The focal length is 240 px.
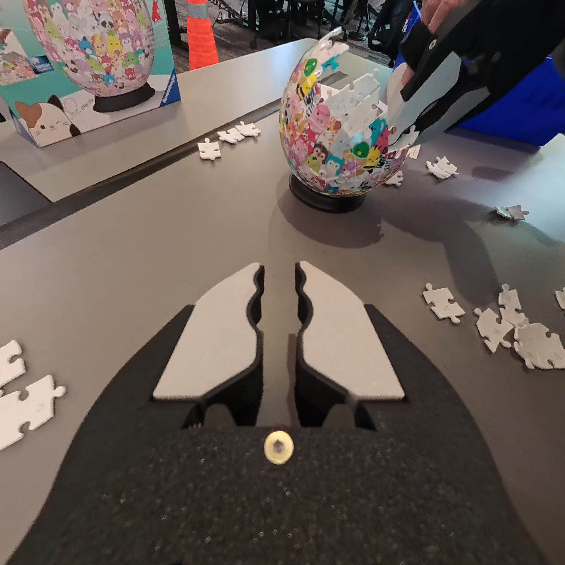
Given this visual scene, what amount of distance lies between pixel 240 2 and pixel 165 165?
453.1 cm

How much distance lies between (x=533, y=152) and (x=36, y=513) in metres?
0.700

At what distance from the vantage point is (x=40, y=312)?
16.6cm

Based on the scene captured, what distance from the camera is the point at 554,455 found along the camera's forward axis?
15.8cm

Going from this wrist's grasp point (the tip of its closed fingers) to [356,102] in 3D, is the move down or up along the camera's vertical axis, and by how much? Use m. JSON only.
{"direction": "up", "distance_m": 0.116}

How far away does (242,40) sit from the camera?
8.137 feet

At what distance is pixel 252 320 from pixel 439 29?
25.3 centimetres

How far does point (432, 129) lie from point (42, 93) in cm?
38.4

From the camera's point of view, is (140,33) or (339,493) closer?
(339,493)

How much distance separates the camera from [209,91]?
0.371m

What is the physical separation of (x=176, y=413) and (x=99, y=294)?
0.540 feet

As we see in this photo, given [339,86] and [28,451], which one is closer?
[28,451]

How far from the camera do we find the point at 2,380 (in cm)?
14.1

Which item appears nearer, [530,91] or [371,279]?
[371,279]

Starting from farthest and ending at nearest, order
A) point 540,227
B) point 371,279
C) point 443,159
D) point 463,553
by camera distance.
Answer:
point 443,159, point 540,227, point 371,279, point 463,553

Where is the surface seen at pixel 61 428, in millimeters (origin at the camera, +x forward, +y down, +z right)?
(134, 83, -125)

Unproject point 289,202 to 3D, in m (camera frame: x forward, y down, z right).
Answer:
(0.259, -0.088, 0.008)

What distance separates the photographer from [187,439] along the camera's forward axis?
0.050m

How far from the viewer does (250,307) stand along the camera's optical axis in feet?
0.307

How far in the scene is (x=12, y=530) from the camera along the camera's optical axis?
0.368ft

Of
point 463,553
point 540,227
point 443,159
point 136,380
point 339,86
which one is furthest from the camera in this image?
point 339,86

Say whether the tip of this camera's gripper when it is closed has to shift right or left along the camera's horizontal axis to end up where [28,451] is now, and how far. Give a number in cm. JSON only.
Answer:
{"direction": "left", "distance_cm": 13.5}

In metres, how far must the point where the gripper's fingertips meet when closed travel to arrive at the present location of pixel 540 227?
0.355

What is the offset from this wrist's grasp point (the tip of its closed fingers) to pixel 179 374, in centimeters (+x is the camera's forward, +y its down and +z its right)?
(-7.5, 3.6, -2.8)

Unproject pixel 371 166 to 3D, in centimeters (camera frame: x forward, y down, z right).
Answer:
(19.2, -9.4, 7.2)

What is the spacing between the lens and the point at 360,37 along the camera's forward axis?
3.069 metres

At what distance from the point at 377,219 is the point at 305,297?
8.05 inches
